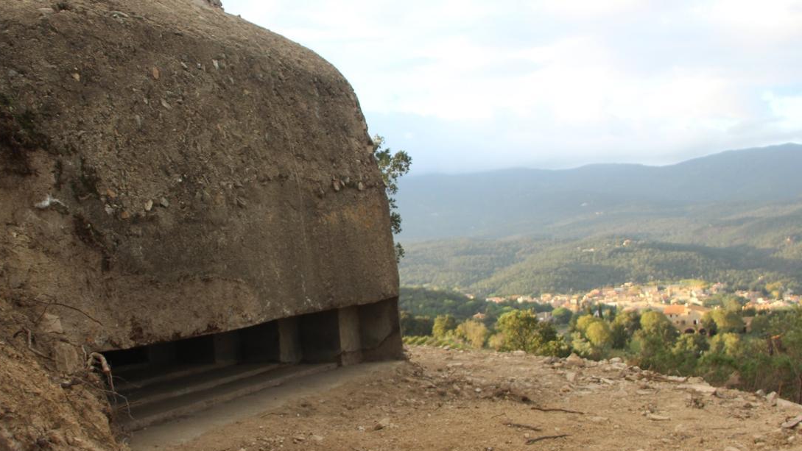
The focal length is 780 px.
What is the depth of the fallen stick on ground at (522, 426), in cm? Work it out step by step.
Endpoints: (502, 423), (541, 429)
True size: about 35.7 cm
Size in the image = sqrt((541 - 502)^2 + (429 - 423)^2) = 39 px
Depth = focal length * true size / size in the image = 780 * 35.7 / 39 = 714.0 cm
